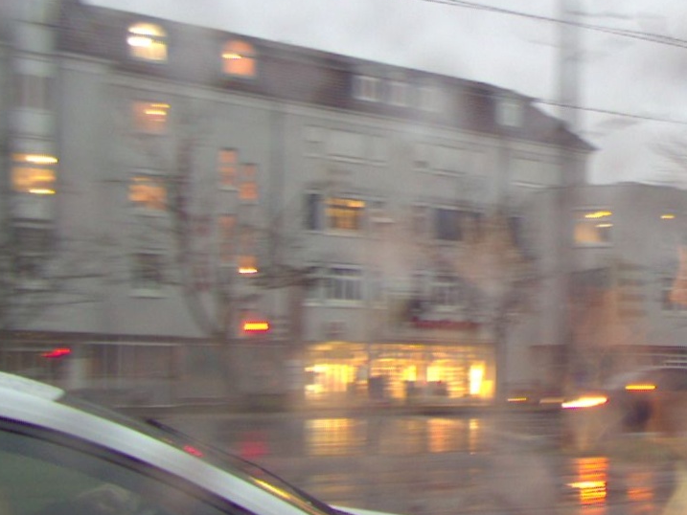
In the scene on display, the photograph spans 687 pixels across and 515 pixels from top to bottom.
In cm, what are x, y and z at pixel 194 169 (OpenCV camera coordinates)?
(-634, -356, 4409)

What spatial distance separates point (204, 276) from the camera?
43758 millimetres

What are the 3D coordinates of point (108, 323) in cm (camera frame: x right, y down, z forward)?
(-965, 275, 4210)

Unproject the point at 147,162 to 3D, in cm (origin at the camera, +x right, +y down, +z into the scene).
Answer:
(-817, -379, 4348)

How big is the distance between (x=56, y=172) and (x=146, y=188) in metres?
3.87

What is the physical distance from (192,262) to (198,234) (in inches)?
50.3

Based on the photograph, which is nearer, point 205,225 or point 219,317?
point 219,317

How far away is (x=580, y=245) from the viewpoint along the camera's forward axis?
47.5m

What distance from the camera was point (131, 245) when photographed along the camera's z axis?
43.0 m

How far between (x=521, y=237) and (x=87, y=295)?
865 inches

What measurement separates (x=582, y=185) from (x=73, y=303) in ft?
80.9

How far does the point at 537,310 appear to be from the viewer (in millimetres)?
49052

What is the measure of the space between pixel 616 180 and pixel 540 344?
922 centimetres

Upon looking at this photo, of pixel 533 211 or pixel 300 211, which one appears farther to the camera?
pixel 533 211

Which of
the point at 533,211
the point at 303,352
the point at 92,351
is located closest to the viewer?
the point at 92,351

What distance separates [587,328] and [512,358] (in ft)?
47.3

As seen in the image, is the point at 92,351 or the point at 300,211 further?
the point at 300,211

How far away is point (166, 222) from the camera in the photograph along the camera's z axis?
143 ft

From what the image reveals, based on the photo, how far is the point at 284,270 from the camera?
119 ft

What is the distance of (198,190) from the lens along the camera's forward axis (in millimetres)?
44111

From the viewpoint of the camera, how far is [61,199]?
134ft

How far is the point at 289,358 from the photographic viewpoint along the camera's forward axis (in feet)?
147

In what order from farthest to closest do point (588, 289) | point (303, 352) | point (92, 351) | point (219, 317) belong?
1. point (303, 352)
2. point (92, 351)
3. point (219, 317)
4. point (588, 289)
